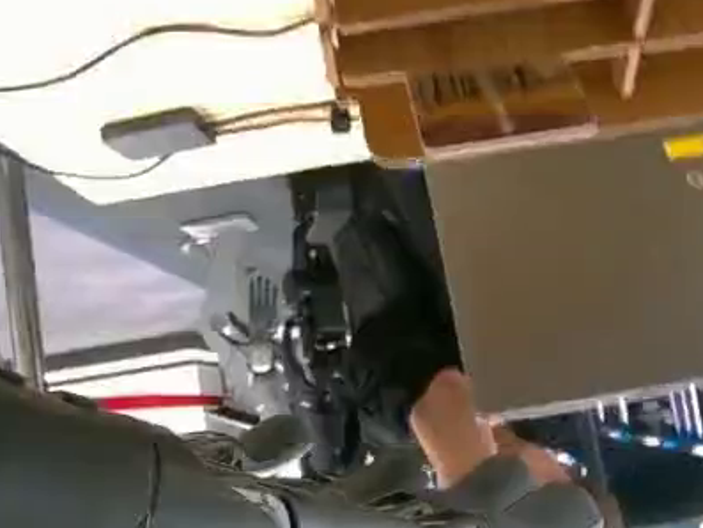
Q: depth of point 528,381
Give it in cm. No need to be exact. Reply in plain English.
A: The camera sees point 528,381 at a depth of 38 centimetres.
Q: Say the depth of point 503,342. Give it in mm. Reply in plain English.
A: From the viewpoint of this photo, point 503,342 is 392 millimetres away.
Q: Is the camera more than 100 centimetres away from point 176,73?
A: No
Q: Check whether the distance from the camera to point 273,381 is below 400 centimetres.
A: Yes
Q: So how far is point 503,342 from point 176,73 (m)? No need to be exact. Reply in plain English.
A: The vector from point 503,342 to point 176,73 has a length of 0.27 metres.
